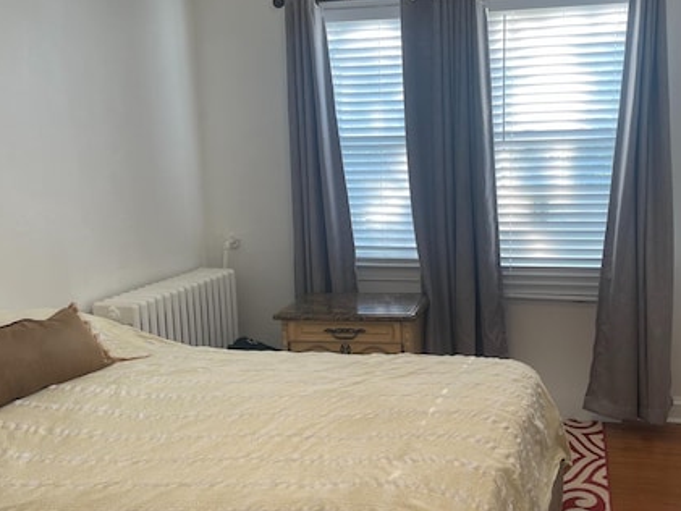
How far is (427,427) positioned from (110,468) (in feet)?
2.65

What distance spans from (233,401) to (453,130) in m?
1.94

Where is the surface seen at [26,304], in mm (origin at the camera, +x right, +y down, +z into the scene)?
(-1258, 199, 3039)

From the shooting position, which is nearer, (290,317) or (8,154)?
(8,154)

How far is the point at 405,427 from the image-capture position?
1946 mm

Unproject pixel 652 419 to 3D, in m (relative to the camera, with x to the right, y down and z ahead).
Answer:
(1.52, 0.80, 3.40)

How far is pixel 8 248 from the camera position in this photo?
116 inches

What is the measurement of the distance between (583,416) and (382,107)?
1965mm

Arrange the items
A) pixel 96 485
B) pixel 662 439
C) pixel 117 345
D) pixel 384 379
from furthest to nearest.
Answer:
1. pixel 662 439
2. pixel 117 345
3. pixel 384 379
4. pixel 96 485

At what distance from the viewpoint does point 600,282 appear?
11.6 feet

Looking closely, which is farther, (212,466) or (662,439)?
(662,439)

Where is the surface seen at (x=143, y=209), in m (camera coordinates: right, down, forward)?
(-0.99, -0.23, 3.74)

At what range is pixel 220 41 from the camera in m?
4.13

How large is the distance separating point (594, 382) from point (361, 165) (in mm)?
1673

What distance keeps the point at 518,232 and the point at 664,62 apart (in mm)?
1079

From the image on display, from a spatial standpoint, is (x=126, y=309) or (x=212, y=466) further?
(x=126, y=309)

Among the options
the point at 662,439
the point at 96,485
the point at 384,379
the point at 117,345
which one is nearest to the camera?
the point at 96,485

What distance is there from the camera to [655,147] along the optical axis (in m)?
3.28

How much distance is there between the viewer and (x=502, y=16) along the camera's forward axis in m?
3.60

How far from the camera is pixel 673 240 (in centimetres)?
341

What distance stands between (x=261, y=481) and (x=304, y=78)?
2.56m

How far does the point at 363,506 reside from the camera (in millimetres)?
1523

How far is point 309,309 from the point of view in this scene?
141 inches
